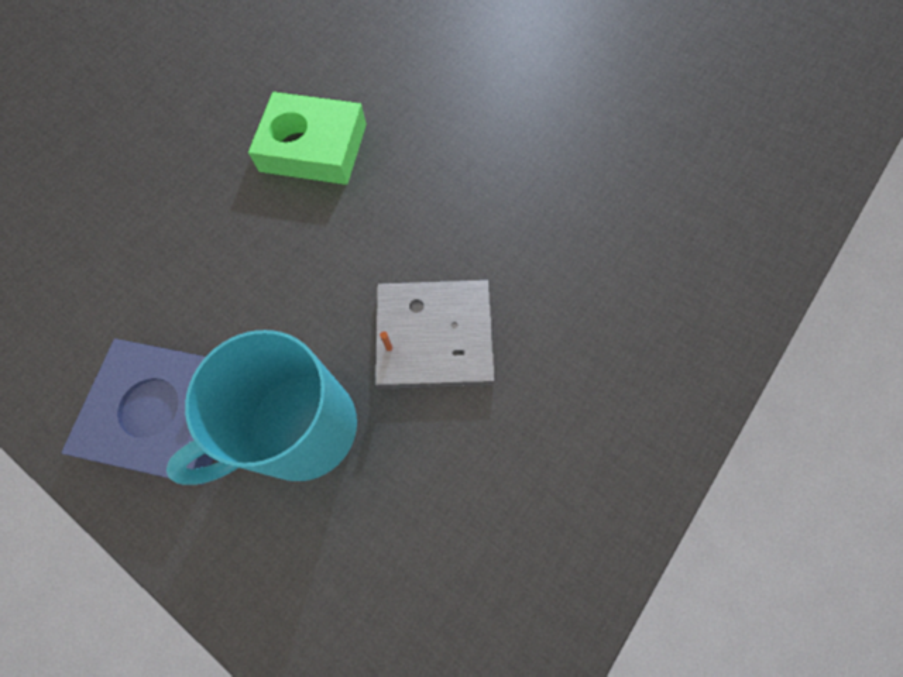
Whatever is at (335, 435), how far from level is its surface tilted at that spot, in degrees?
90 deg

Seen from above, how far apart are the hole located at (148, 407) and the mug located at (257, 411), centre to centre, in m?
0.11 metres

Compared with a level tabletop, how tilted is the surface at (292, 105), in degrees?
1 deg

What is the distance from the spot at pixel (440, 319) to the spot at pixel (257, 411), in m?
0.15 metres

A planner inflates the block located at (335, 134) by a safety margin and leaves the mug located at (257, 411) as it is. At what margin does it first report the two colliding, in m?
0.18 metres

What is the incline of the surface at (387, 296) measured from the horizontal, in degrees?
0 deg

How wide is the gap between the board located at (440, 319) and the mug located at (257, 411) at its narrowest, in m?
0.02 metres

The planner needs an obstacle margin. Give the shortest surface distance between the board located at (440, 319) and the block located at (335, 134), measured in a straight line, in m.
0.11 metres

